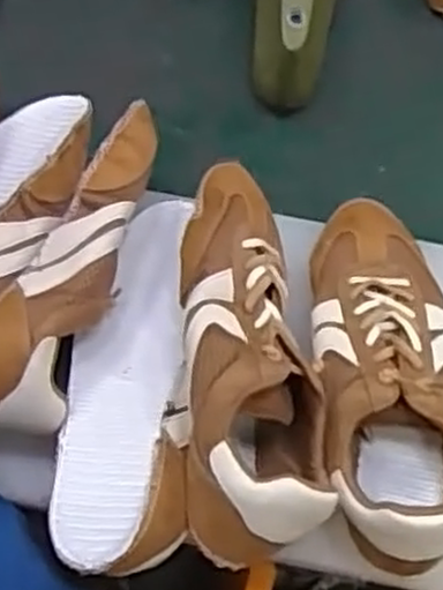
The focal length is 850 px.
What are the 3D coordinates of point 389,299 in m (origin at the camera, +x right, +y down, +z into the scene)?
(0.115, 0.002, 0.603)

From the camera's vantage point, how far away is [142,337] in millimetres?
571

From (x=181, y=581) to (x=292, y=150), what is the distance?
0.543m

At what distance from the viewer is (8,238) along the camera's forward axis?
57.3 centimetres

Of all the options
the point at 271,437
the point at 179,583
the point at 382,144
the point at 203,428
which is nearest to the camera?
the point at 203,428

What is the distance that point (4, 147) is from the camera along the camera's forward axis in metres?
0.624

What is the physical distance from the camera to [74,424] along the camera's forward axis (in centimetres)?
53.6

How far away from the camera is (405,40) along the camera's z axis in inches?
32.07

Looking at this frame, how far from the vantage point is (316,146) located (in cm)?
74.9

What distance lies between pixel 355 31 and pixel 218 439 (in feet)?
1.591

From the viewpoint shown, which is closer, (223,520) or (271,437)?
(223,520)

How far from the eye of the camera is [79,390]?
0.548m

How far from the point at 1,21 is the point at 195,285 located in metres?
0.378

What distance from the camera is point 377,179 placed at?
0.733 m

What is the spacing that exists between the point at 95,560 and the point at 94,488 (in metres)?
0.041

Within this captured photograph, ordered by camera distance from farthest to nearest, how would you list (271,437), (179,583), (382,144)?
1. (179,583)
2. (382,144)
3. (271,437)

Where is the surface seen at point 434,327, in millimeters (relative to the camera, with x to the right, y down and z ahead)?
(143, 21, 595)

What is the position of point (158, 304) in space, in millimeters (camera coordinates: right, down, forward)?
(-43, 6, 584)

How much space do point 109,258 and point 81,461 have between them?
0.417 ft

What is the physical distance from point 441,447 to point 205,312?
18.8 centimetres

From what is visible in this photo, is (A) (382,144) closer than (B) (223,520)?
No

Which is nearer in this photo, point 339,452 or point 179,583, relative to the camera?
point 339,452

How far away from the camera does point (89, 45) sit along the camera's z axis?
0.772 metres
